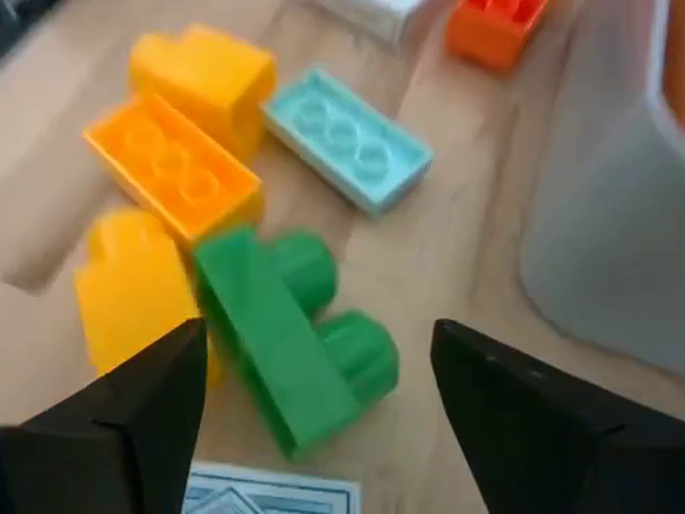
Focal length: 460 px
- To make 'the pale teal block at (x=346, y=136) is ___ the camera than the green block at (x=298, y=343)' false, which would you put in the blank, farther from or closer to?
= closer to
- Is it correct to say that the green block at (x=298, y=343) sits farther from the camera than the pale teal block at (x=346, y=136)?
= no
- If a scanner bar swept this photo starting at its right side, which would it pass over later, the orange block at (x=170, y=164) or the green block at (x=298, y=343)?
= the orange block
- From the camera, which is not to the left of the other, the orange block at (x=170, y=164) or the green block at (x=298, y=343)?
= the green block
